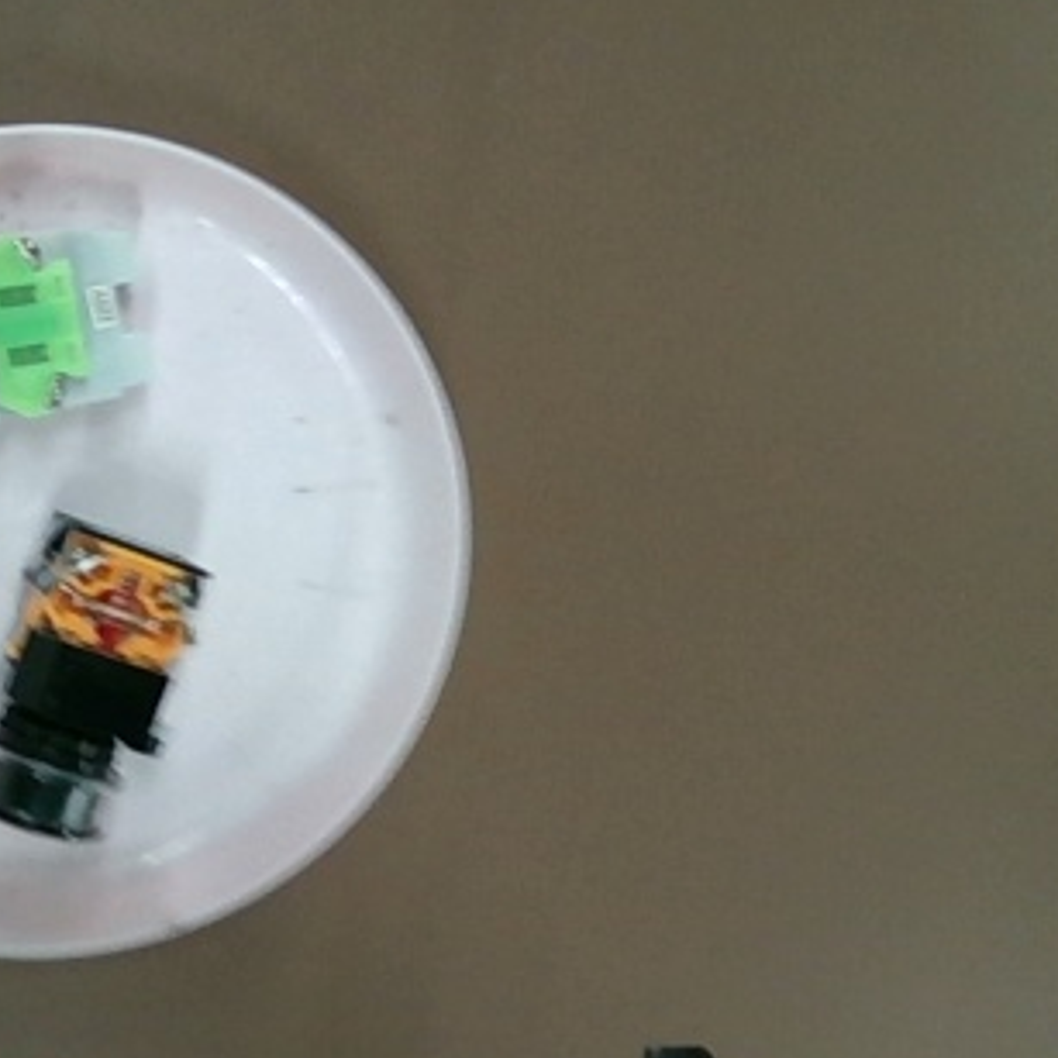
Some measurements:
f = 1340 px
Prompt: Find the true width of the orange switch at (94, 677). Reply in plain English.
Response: Edge to edge, the orange switch at (94, 677) spans 3.4 centimeters.

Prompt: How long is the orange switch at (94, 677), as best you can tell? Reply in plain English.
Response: In the real world, the longest dimension of the orange switch at (94, 677) is about 6.8 centimeters.

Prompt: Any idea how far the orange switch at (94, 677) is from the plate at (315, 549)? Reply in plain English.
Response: The vector from the orange switch at (94, 677) to the plate at (315, 549) has a length of 6.8 centimeters.

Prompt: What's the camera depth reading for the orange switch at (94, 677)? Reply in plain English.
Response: From the viewpoint of this photo, the orange switch at (94, 677) is 28.7 centimeters away.

